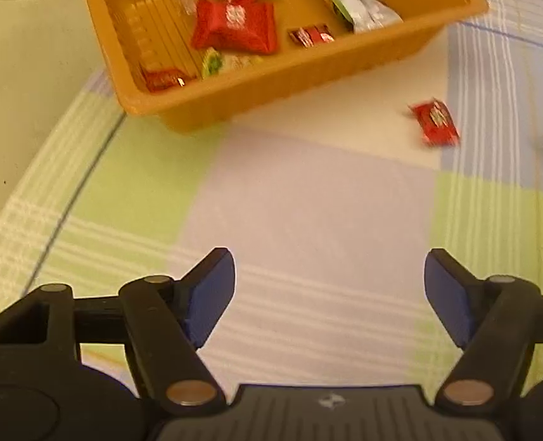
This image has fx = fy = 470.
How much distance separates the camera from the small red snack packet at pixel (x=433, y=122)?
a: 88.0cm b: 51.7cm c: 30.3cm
c
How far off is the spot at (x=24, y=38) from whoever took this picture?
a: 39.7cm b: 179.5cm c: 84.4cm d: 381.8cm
c
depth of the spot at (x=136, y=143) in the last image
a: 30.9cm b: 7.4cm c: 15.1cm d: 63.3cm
a
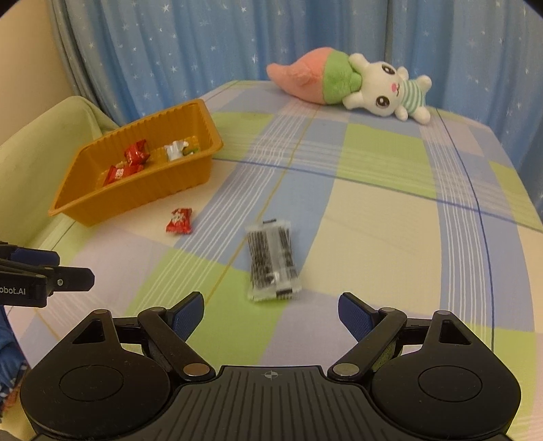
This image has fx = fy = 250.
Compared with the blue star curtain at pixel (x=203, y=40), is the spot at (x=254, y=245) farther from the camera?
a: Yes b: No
b
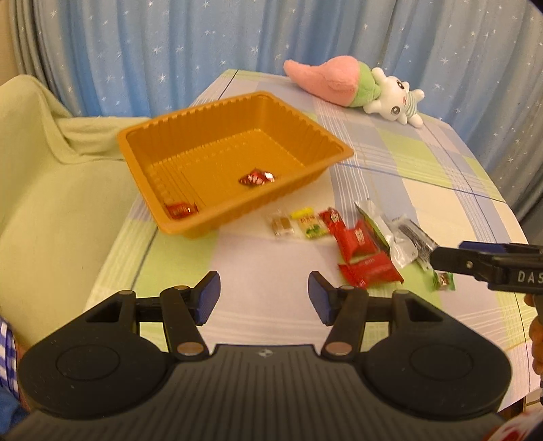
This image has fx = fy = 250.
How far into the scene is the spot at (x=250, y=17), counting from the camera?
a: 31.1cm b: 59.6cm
b
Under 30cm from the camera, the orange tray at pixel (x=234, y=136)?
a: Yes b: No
b
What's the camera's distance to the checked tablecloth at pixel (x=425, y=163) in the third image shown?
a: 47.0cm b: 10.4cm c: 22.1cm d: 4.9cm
a
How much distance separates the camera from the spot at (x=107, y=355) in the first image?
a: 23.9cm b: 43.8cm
a
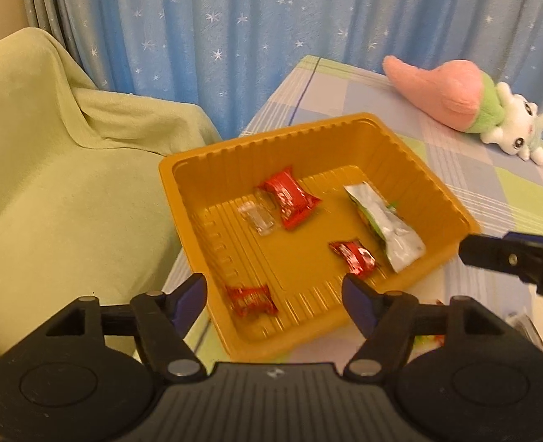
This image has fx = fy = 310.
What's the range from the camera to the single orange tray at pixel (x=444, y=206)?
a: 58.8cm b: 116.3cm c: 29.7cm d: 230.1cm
c
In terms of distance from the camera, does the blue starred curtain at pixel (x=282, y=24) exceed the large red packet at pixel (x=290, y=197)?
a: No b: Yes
b
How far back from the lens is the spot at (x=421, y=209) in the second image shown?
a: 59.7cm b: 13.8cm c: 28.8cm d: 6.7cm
c
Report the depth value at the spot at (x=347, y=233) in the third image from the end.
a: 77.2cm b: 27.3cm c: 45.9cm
b
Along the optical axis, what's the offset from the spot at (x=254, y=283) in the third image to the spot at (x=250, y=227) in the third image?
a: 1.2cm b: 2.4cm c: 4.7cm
c
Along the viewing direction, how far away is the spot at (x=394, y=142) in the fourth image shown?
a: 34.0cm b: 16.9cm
a
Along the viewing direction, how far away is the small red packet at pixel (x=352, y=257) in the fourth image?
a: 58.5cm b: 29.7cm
b
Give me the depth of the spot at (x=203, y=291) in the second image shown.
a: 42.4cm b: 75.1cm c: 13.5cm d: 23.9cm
d
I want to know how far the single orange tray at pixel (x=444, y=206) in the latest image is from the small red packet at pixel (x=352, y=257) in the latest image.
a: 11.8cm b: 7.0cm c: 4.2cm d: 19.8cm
a
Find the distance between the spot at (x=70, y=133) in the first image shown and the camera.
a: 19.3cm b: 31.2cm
b
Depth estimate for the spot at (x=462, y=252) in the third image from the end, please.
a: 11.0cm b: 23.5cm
b
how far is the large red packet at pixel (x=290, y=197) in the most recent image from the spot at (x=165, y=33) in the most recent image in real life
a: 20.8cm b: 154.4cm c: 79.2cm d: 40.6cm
c
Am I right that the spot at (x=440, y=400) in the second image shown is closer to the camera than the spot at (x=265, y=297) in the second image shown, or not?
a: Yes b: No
a
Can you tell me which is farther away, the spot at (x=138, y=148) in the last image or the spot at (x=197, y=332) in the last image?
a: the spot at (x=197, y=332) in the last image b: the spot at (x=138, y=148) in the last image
b
